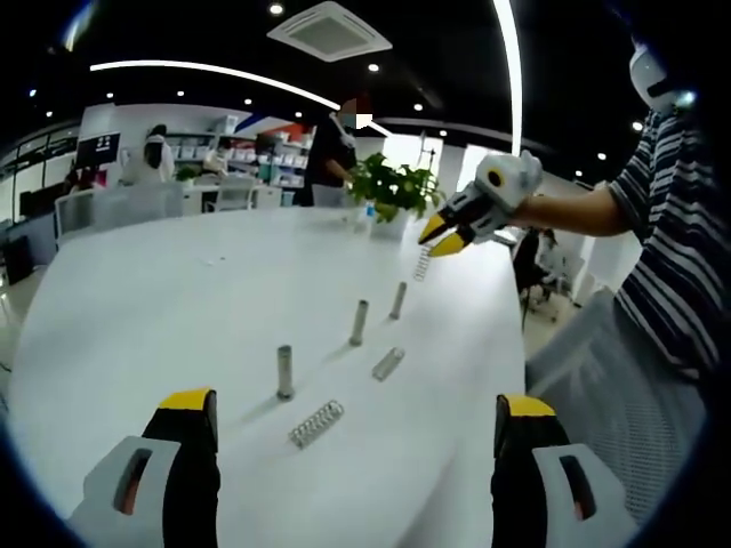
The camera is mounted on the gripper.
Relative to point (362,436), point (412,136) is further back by 444 cm.
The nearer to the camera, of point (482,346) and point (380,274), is point (482,346).
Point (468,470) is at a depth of 14 cm.
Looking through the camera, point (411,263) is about 66 cm away.
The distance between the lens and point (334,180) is 143 cm.
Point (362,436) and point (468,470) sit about 10 cm from each other.
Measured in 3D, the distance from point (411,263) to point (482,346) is 37 cm.
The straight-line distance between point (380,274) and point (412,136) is 534 cm.
